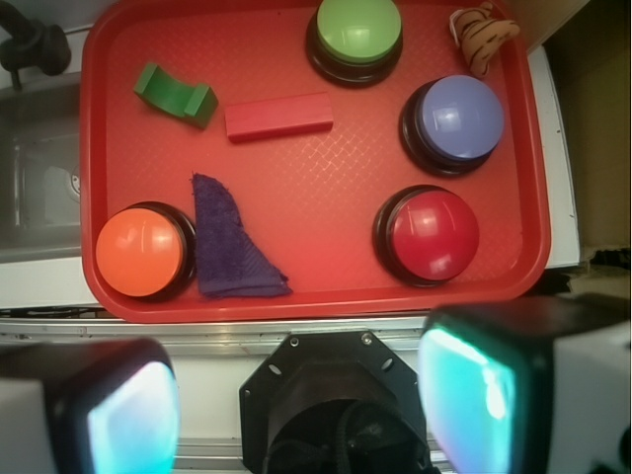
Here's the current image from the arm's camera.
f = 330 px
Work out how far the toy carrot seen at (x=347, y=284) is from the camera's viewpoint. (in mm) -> No toy carrot in view, so I can't say.
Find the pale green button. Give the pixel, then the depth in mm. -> (x=356, y=30), 256 millimeters
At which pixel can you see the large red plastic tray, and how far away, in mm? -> (x=305, y=188), 286 millimeters
